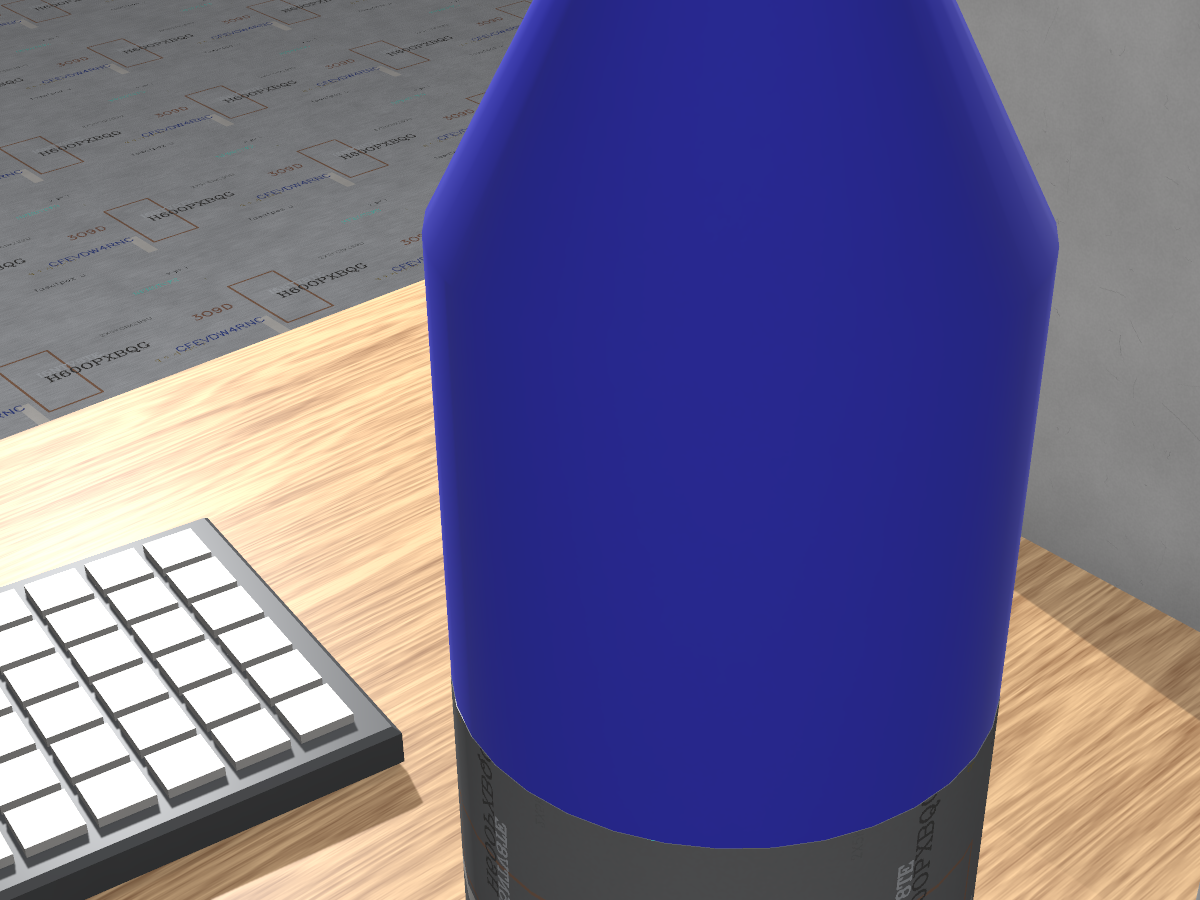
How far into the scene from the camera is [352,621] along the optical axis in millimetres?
563

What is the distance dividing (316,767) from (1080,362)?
0.843 feet

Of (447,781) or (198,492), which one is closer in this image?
(447,781)

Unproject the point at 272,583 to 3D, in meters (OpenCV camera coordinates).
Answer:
(-0.104, 0.042, 0.581)

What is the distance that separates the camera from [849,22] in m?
0.217

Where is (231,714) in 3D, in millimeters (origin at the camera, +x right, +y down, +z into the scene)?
(-101, 72, 500)

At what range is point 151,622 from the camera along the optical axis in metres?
0.536

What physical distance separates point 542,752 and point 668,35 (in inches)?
4.11

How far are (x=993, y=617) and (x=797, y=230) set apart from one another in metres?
0.074

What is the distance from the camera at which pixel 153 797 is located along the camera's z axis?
0.472 meters

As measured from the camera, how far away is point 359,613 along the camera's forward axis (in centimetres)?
56.7

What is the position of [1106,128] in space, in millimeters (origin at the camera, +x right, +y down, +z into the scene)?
(143, -91, 517)

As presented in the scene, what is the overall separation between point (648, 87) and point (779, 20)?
0.017 m

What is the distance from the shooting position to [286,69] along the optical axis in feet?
11.554

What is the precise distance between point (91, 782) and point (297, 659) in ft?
0.227

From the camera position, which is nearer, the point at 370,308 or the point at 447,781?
the point at 447,781

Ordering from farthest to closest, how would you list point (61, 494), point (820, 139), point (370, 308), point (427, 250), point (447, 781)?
point (370, 308)
point (61, 494)
point (447, 781)
point (427, 250)
point (820, 139)

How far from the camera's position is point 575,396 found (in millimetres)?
227

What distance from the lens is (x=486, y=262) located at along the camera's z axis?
0.232 metres

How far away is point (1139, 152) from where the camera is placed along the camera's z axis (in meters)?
0.511

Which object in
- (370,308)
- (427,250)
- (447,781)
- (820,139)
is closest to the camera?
(820,139)

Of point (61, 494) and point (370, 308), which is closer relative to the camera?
point (61, 494)

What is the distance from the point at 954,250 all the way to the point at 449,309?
6.6cm
